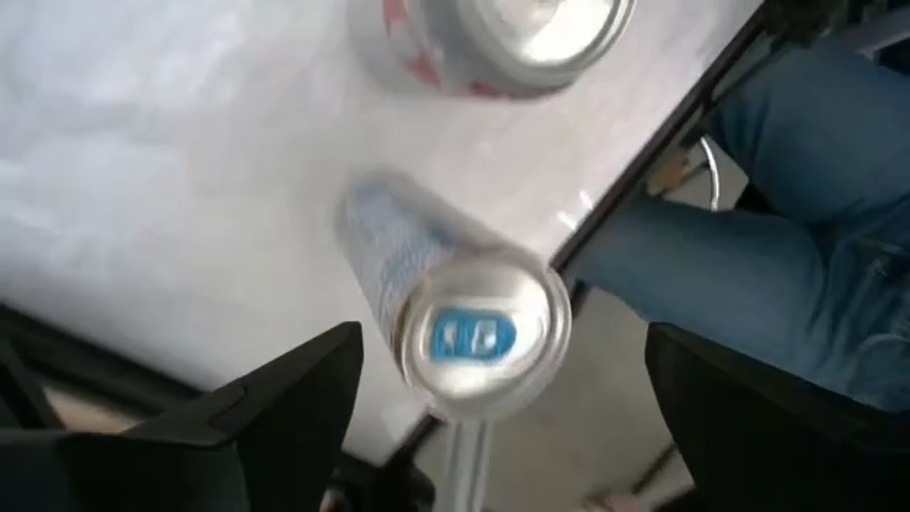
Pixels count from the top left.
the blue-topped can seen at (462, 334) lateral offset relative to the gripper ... left: 9 mm
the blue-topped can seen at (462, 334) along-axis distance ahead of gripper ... 14 mm
